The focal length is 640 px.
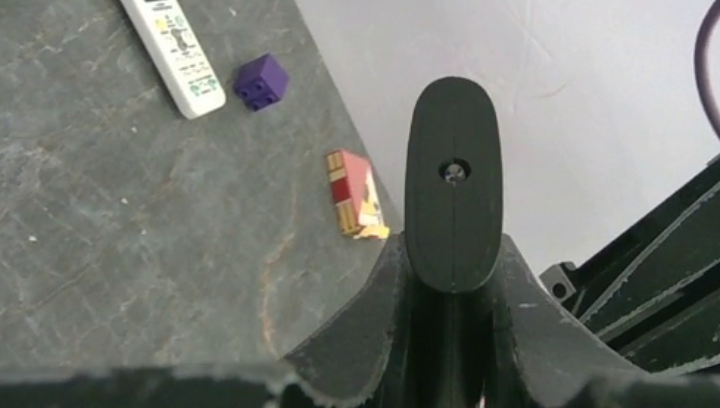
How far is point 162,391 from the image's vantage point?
36 mm

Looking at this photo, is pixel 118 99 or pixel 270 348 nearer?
pixel 118 99

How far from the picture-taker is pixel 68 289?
1.282ft

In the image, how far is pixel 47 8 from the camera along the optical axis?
44.2cm

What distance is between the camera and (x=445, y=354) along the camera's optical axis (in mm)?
103

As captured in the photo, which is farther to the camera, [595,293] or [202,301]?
[202,301]

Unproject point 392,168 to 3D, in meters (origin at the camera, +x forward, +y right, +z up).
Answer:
(0.850, 0.045, 0.048)

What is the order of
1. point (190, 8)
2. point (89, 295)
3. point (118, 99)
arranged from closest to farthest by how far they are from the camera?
point (89, 295) → point (118, 99) → point (190, 8)

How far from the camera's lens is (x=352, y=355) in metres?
0.083

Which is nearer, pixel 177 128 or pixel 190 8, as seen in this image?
pixel 177 128

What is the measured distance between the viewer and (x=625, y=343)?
0.181 m

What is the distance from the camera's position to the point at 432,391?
0.364 feet

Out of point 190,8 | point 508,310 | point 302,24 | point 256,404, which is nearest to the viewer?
point 256,404

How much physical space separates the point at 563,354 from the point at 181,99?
465 millimetres

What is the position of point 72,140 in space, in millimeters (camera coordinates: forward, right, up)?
(427, -176, 41)

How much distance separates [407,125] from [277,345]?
38.2cm

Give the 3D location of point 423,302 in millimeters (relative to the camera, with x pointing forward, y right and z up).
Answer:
(98, 10, -15)

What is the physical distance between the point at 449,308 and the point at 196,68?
0.465m

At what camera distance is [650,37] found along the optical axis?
2.257 feet

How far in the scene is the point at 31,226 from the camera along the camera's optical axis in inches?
15.13

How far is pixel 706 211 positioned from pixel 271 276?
1.365 ft

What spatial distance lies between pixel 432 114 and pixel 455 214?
17 mm

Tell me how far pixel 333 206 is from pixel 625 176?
36.4cm
